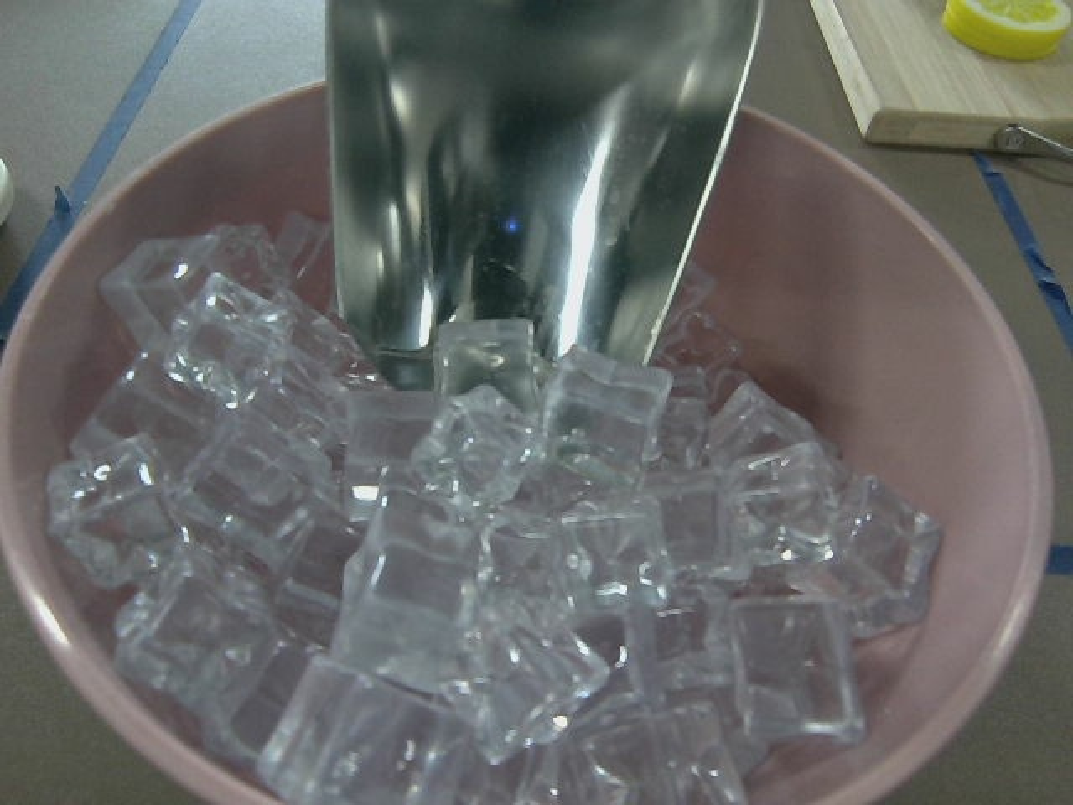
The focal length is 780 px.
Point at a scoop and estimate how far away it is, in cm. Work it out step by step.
Pixel: (527, 146)
Edges: (332, 193), (708, 193)
Span in the image = 708 − 332 = 376 px
Actual span ≈ 9.4 cm
Depth = focal length × actual span / span in the image = 780 × 9.4 / 376 = 19.5 cm
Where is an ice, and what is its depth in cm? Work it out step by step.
Pixel: (113, 519)
Edges: (90, 454), (134, 581)
Span in the image = √((134 − 90)² + (581 − 454)²) = 134 px
Actual span ≈ 2.7 cm
Depth = focal length × actual span / span in the image = 780 × 2.7 / 134 = 15.7 cm
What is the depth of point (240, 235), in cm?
19.6
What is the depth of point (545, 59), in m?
0.186
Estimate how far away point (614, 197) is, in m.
0.197
